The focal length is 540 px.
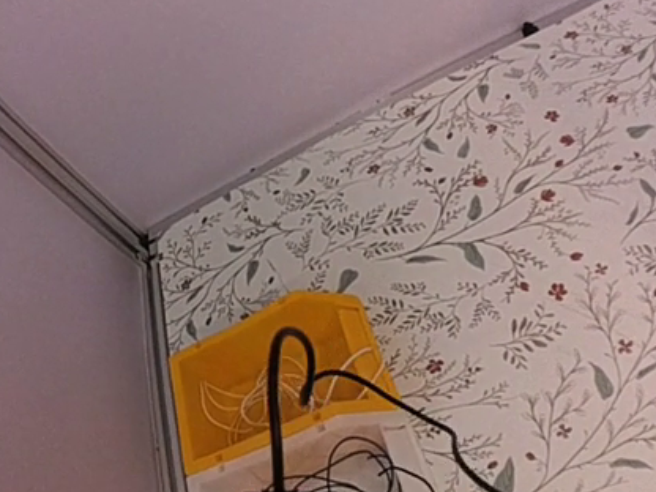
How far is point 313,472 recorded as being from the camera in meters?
0.41

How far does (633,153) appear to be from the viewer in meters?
0.48

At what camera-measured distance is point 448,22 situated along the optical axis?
626mm

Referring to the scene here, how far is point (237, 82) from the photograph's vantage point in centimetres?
61.0

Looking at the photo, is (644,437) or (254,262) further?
(254,262)

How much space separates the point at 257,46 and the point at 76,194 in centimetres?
29.5

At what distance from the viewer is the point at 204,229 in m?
0.67

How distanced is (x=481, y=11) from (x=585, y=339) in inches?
16.97

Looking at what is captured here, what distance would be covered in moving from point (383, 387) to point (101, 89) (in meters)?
0.44

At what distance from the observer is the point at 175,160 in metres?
0.66

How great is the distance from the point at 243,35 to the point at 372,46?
160 mm

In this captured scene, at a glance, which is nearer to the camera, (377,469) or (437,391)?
(377,469)

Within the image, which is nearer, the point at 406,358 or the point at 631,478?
the point at 631,478

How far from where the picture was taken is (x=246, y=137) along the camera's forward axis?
2.202ft

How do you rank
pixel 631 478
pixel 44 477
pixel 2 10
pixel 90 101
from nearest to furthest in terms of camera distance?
pixel 631 478
pixel 44 477
pixel 2 10
pixel 90 101

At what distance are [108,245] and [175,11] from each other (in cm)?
32.8

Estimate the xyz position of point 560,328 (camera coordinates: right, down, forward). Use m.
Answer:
(0.200, 0.070, 0.429)

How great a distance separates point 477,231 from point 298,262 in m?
0.19

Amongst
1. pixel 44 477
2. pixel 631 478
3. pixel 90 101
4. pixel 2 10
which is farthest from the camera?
pixel 90 101

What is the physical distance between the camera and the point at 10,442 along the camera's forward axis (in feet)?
1.23

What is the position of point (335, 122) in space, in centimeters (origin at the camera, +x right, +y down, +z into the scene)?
(1.0, -15.9, 67.9)

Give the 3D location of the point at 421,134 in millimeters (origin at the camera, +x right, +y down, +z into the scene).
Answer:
(110, -128, 609)

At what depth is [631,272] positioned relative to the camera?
1.401ft
